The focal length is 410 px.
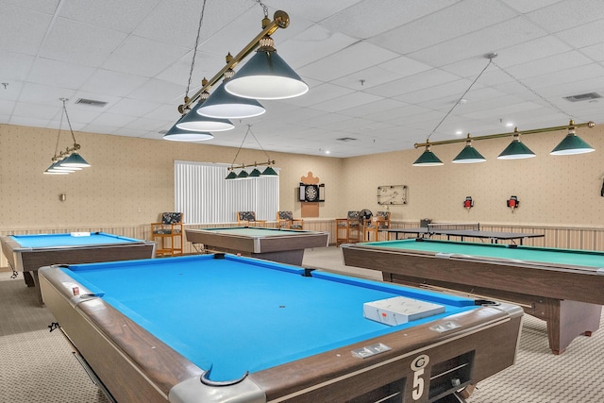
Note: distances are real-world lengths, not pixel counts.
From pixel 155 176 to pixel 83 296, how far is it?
7746 mm

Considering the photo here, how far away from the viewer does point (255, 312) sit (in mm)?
1790

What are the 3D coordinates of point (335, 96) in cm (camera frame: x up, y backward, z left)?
(146, -569, -47)

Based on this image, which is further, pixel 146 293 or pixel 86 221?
pixel 86 221

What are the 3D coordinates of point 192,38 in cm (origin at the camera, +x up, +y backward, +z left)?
(146, -366, 97)

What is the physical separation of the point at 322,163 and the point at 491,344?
11.0 metres

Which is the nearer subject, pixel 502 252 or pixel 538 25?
pixel 538 25

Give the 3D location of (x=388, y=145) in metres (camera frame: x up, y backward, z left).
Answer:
(1.40, -10.27, -2.17)

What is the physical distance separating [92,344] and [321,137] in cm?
767

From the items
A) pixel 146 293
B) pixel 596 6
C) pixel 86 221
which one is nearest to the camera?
pixel 146 293

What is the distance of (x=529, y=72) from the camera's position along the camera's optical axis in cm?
459

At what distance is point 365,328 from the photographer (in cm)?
154

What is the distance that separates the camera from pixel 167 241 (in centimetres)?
939

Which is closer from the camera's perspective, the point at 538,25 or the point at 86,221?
the point at 538,25

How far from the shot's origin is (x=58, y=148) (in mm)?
8125

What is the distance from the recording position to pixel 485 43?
3814mm

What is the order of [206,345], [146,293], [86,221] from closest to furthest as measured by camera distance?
[206,345]
[146,293]
[86,221]

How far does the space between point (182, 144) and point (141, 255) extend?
5387mm

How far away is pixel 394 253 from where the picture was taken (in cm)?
427

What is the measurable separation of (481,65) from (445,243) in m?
2.12

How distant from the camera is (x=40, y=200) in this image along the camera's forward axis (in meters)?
7.93

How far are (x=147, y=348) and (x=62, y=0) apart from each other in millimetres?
2862

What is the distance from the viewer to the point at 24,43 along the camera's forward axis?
3.75m
